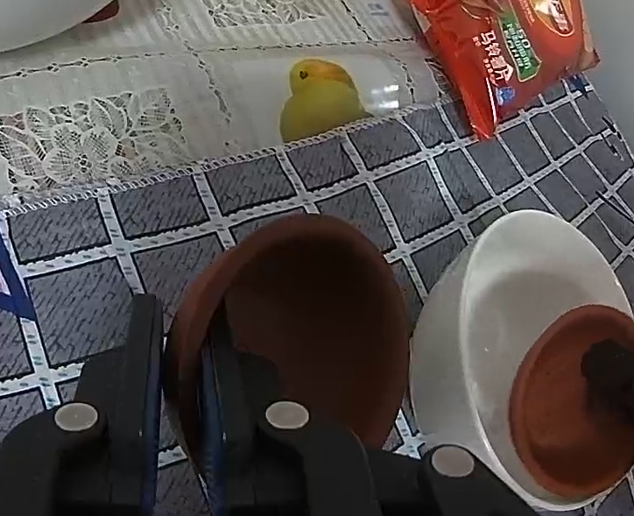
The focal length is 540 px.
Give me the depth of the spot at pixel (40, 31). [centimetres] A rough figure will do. The spot at pixel (40, 31) sits about 18 centimetres away.
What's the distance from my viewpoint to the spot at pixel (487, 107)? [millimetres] Somewhere near 290 millimetres.
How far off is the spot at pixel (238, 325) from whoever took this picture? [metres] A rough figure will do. Maybe 0.14 metres.
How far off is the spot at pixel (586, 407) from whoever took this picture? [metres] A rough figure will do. Roughly 0.19 metres from the viewpoint.
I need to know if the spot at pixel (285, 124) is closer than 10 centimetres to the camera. no
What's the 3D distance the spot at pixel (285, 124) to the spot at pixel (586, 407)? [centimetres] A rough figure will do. Roughly 18 centimetres.
